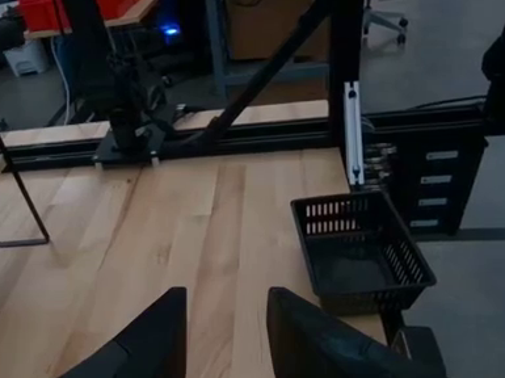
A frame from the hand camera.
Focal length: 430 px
<question>With the gripper opened to 0.3 metres, will the black basket located at (371, 276) fit between the fingers? Write 1 for yes and 0 for no.</question>
<answer>1</answer>
